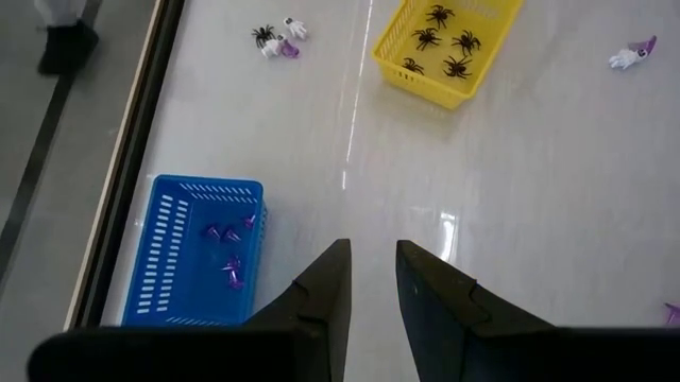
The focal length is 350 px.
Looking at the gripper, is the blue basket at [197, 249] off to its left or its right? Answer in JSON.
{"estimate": "left"}
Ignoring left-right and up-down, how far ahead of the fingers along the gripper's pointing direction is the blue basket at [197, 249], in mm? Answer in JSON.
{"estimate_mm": 232}
